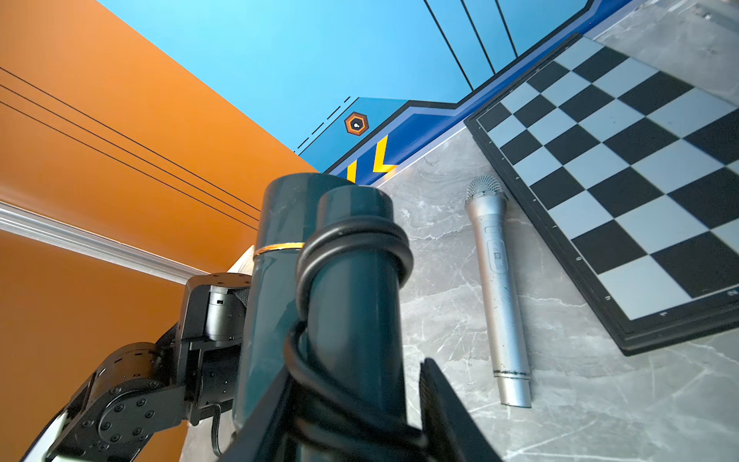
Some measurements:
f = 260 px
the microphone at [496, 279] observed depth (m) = 0.28
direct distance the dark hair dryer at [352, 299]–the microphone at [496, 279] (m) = 0.25
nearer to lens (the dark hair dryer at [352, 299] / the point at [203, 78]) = dark hair dryer at [352, 299]
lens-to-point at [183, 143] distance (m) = 0.51
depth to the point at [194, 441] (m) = 0.62
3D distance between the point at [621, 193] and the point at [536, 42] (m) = 0.29
